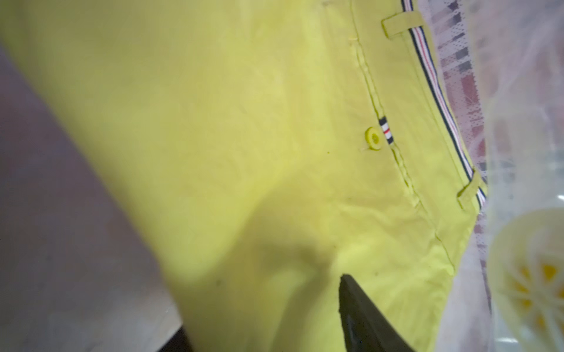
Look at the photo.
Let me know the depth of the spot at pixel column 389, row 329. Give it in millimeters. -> Approximately 63 mm.
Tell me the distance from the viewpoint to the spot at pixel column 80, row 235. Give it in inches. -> 4 in, roughly.
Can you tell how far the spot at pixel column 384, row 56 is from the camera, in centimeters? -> It's about 16 cm away.
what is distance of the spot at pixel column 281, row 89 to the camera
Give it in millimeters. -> Somewhere near 97 mm.
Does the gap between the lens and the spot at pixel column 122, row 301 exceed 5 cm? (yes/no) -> Yes.
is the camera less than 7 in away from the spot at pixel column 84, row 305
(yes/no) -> Yes.
